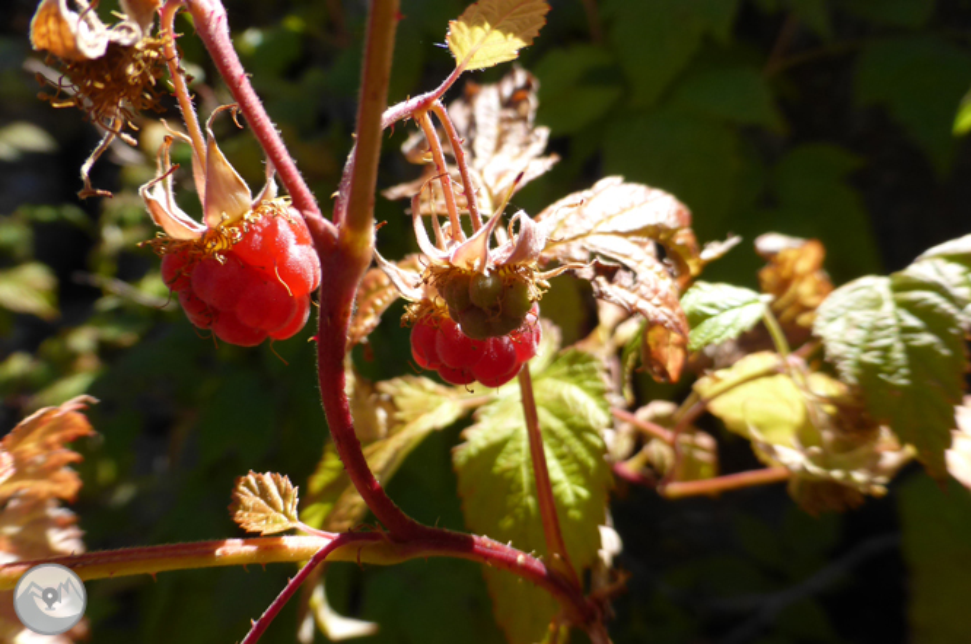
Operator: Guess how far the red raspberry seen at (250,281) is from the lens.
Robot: About 7.8 cm.
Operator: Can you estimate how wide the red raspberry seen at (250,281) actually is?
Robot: About 1.3 cm.
